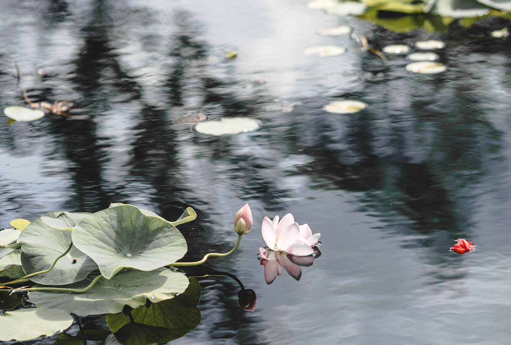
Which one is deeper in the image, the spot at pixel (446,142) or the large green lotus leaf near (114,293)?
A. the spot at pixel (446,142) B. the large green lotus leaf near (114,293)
A
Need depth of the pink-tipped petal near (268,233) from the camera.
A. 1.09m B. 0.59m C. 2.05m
C
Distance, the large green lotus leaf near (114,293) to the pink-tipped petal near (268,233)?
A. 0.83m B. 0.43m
B
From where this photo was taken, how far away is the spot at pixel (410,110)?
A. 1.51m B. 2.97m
B
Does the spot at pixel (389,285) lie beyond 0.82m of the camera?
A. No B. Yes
B
